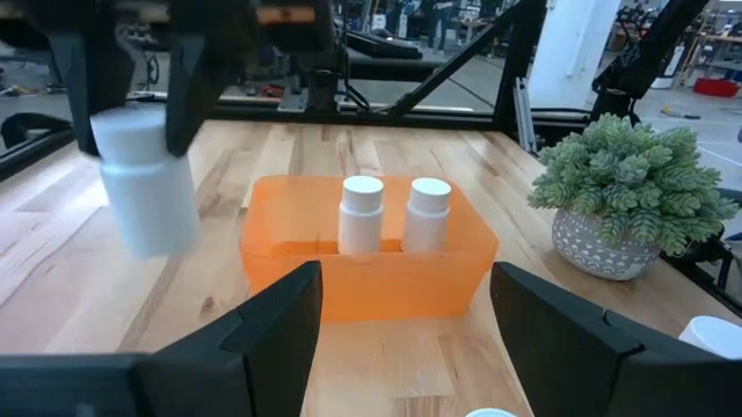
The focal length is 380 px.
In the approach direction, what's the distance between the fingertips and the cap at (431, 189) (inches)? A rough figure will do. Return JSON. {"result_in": 8}
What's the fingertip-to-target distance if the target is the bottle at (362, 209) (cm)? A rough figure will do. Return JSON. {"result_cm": 20}
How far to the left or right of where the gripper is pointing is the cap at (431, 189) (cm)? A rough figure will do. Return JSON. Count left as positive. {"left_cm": -4}
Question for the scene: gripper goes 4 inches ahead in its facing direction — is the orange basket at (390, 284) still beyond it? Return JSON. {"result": true}
